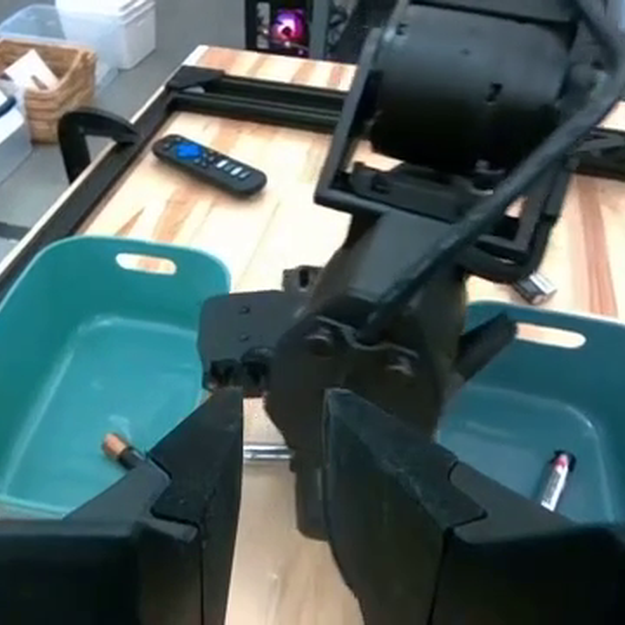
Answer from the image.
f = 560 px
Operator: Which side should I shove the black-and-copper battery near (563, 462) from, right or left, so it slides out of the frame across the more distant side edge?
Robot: right
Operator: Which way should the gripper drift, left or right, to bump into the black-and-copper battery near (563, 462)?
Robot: right
